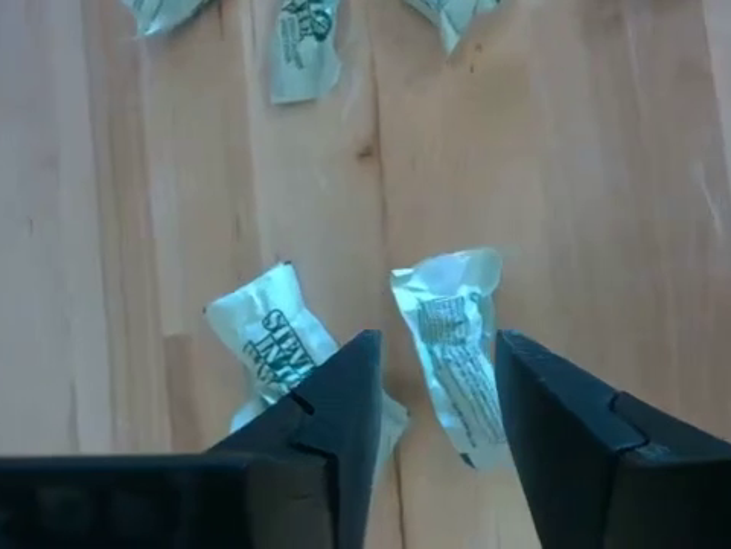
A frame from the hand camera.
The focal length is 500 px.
In the wrist camera image, the vertical offset of the crumpled sachet at (450, 366) from the gripper's pointing line is 1.2 cm down.
The approach depth from the fingertips to the crumpled sachet at (450, 366) is about 1.5 cm.
